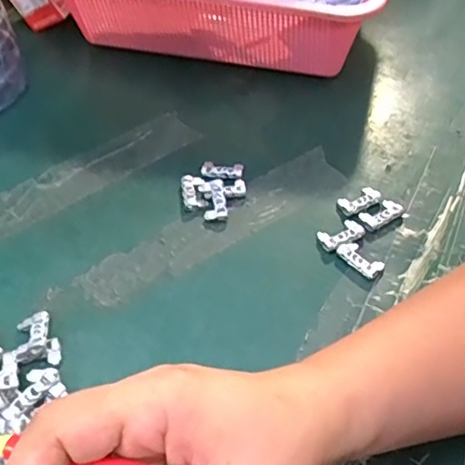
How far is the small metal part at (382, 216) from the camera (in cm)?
39.7
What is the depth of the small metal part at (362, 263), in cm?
37.0
